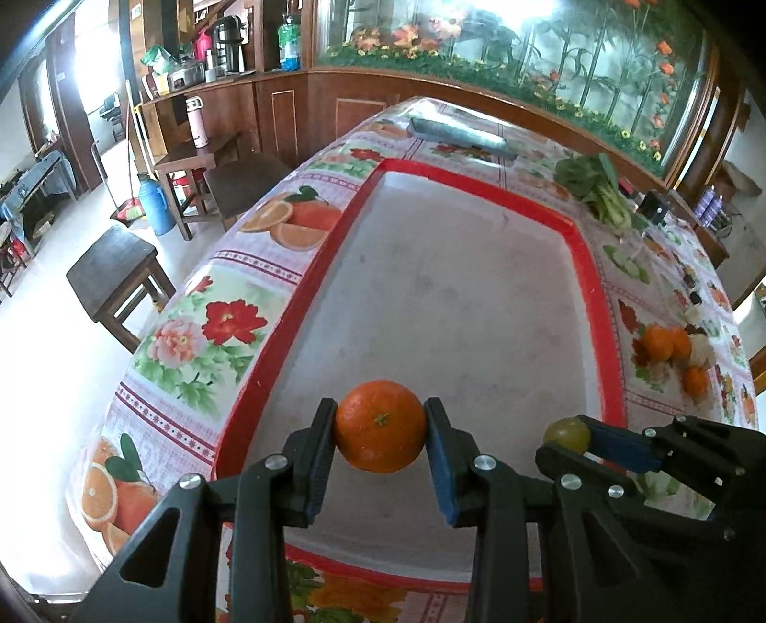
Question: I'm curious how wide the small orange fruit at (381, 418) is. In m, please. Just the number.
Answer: 0.033

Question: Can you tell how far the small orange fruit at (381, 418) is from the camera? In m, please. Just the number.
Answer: 0.097

